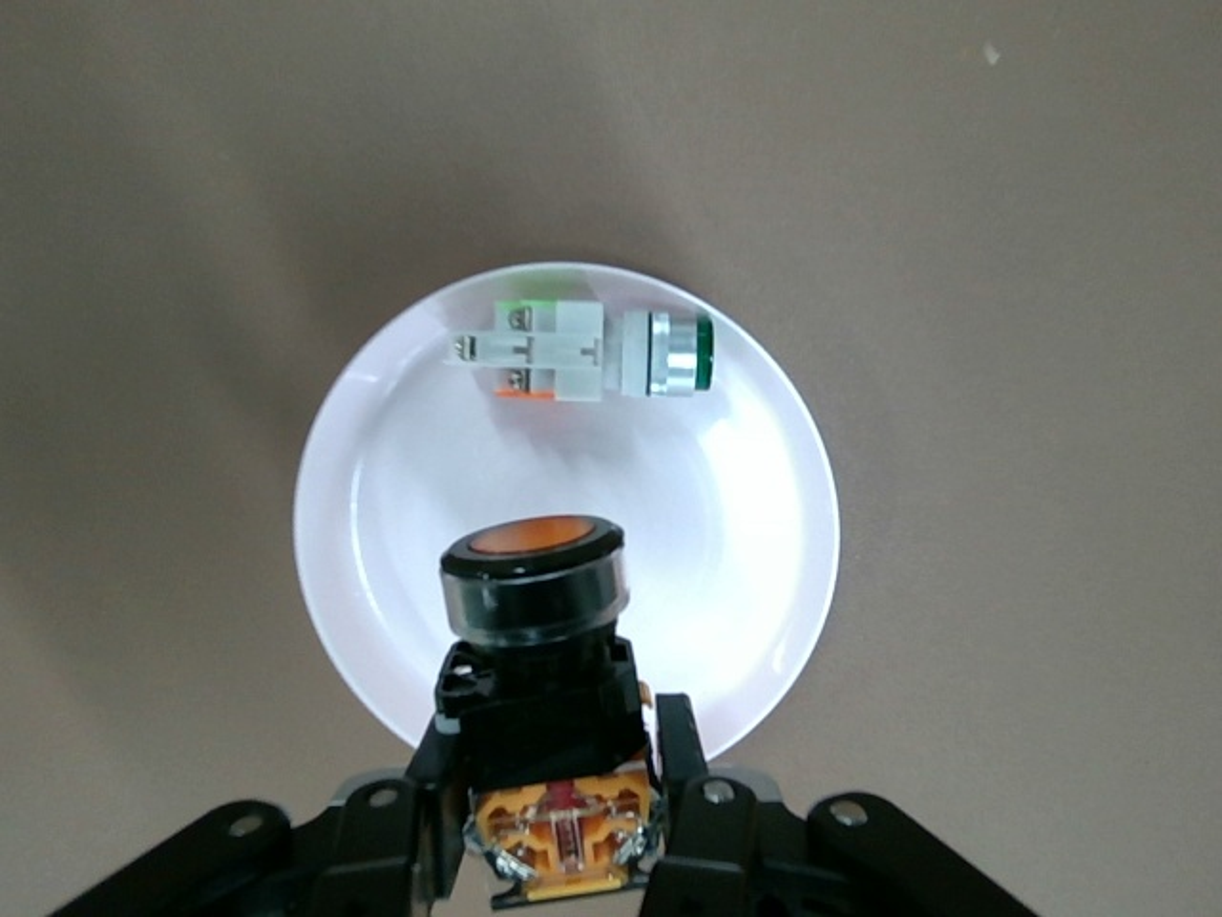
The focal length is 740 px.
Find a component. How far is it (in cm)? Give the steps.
Location: (548, 348)
Opposite edges: (451, 350), (713, 350)
Apparent span = 713 − 451 = 262 px
Real span ≈ 8.1 cm
Distance = focal length × real span / apparent span = 740 × 8.1 / 262 = 22.9 cm
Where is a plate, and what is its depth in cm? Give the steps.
Location: (715, 478)
Opposite edges: (297, 498), (837, 515)
Apparent span = √((837 − 297)² + (515 − 498)²) = 540 px
Real span ≈ 18.4 cm
Distance = focal length × real span / apparent span = 740 × 18.4 / 540 = 25.2 cm
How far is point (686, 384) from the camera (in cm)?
23.2
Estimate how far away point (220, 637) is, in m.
0.280
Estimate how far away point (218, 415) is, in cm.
26.7
